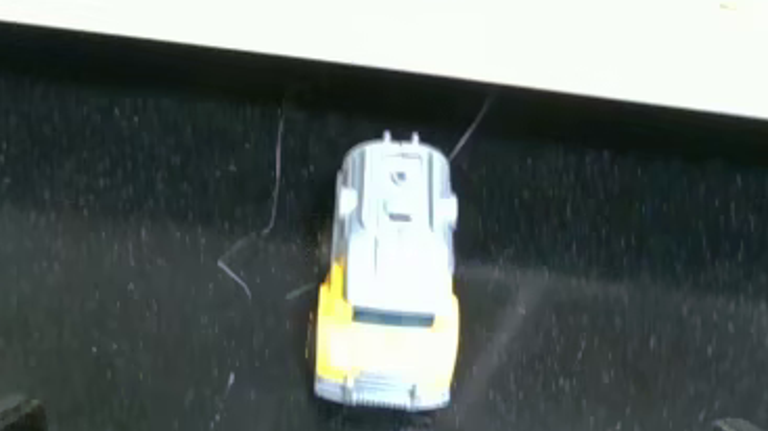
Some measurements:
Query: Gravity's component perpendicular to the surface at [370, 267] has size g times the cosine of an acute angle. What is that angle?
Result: About 9 degrees
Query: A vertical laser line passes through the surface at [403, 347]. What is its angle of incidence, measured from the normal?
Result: About 37 degrees
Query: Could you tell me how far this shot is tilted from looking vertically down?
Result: About 36 degrees
